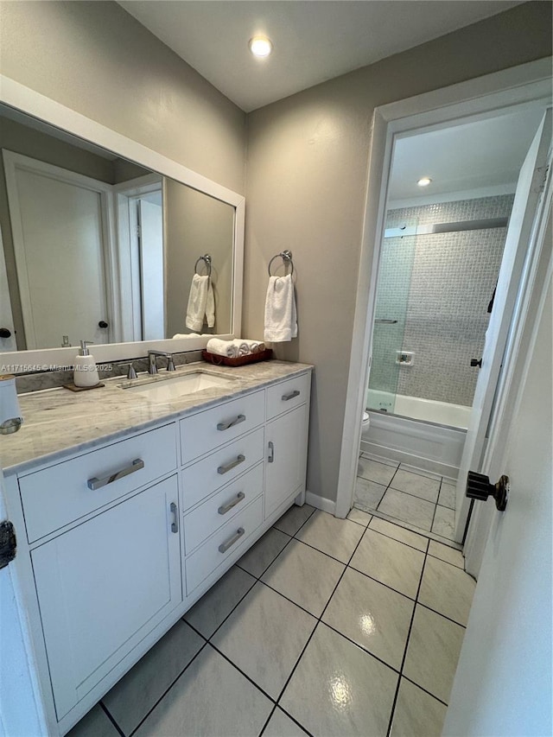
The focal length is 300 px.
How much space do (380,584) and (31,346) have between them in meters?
1.82

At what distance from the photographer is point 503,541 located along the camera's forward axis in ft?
1.86

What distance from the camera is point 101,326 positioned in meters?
1.33

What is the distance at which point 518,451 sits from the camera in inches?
22.6

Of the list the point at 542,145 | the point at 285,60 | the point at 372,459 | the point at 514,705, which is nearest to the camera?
the point at 514,705

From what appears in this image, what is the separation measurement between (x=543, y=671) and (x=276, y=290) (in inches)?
66.1

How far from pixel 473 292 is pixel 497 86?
178 cm

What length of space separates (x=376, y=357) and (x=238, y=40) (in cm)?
262

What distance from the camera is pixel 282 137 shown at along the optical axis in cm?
170

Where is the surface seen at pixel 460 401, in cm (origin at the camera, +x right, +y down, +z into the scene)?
(173, 31, 279)

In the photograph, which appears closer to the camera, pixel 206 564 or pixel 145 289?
pixel 206 564

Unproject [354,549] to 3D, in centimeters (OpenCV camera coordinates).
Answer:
(42, 97, 159)

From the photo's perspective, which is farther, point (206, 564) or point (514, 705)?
point (206, 564)

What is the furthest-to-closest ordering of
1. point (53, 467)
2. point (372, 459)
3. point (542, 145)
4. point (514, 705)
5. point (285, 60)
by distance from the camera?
point (372, 459) > point (285, 60) > point (542, 145) > point (53, 467) > point (514, 705)

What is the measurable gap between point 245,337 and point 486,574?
1.69 m

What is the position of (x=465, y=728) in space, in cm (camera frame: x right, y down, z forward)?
(37, 71, 59)

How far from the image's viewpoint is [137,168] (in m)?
1.35

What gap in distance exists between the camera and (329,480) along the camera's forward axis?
1846 millimetres

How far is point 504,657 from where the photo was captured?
17.7 inches

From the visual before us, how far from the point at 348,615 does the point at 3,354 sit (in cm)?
170

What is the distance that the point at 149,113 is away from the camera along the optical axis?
1.33 m

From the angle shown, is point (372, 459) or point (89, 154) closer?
point (89, 154)

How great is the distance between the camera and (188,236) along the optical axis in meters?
1.65
